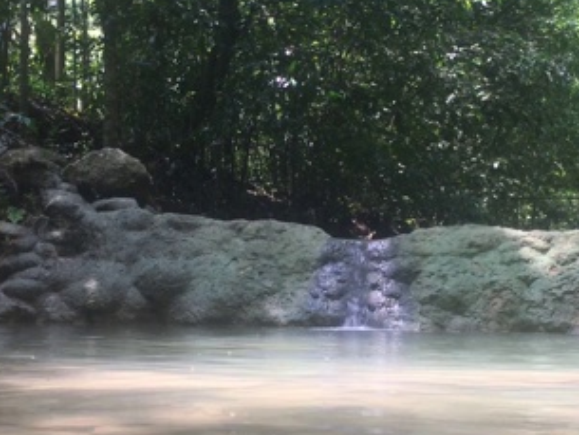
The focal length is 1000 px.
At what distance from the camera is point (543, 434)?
9.30 ft

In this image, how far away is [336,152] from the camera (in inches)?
520

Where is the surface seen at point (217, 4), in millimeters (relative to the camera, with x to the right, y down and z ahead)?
(-882, -2645, 12707)

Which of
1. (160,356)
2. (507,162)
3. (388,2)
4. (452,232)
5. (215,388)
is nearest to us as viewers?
(215,388)

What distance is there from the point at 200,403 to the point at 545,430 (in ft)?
4.09

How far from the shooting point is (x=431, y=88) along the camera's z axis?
1264cm

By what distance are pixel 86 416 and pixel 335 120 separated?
392 inches

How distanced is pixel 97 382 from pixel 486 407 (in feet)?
5.49

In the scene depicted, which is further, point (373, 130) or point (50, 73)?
point (50, 73)

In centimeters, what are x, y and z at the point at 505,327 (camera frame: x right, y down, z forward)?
(197, 100, 892)

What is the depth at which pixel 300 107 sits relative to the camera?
12.3m

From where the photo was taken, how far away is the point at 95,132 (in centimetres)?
1376

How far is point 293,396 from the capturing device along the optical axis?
378 centimetres

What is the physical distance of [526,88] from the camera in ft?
41.6

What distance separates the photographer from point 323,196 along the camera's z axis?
13.7 m

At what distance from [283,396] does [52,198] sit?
6.88 meters

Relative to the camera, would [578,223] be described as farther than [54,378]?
Yes

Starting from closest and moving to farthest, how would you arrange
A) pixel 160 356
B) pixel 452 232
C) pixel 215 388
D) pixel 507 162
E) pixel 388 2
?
pixel 215 388 → pixel 160 356 → pixel 452 232 → pixel 388 2 → pixel 507 162

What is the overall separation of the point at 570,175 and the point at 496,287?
7.69 m

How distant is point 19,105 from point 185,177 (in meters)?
2.18

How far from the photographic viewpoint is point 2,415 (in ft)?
10.6

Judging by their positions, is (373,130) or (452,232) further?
(373,130)

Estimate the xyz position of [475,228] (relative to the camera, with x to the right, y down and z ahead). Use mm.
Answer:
(1837, 110, 9736)
